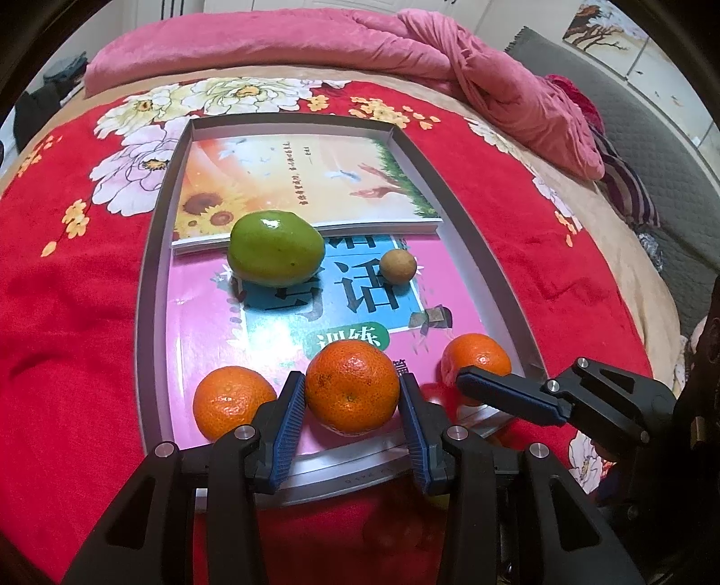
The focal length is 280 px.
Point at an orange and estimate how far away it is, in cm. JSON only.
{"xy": [351, 380], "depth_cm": 10.2}
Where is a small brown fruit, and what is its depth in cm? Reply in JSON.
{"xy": [398, 267], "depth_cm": 17.0}
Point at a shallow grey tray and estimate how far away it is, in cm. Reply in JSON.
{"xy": [343, 461], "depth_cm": 12.5}
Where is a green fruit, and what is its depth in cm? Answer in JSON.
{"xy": [276, 250], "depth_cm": 13.3}
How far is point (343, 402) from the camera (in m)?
0.101
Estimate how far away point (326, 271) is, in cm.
17.6
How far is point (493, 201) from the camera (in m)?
0.273
